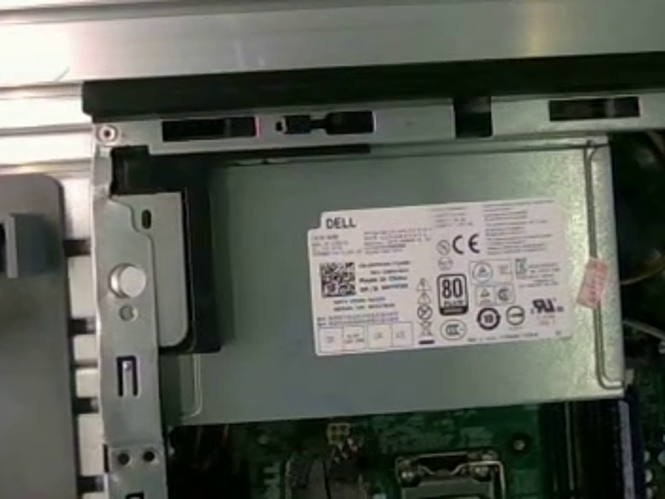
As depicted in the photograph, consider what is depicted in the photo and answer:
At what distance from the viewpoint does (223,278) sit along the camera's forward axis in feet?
0.722

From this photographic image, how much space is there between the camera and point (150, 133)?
8.19 inches

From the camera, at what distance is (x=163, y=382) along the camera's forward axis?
0.219 m

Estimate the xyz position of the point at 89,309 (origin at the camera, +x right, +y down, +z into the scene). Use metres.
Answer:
(-0.123, 0.030, 0.372)

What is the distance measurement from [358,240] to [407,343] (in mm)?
34

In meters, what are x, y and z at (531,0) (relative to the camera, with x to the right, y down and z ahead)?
(0.103, -0.129, 0.387)

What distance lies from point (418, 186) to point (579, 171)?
0.160ft

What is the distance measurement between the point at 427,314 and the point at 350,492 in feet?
0.560

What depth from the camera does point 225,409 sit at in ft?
0.730

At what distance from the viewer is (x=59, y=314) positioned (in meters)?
0.366

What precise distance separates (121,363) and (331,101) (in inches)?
3.71

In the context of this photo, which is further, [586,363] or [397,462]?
[397,462]

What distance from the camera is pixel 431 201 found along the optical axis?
225 mm

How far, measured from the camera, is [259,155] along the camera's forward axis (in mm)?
216

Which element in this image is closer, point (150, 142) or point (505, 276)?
point (150, 142)

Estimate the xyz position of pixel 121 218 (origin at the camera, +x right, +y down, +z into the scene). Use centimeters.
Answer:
(-5.9, -0.9, 20.4)

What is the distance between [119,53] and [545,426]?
0.281 m

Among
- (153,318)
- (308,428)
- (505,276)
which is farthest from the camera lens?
(308,428)

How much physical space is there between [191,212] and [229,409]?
60mm

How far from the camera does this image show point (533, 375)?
23.1cm

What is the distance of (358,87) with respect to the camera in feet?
0.689

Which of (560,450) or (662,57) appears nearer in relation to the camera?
(662,57)

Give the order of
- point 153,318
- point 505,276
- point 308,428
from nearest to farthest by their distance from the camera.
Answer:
1. point 153,318
2. point 505,276
3. point 308,428
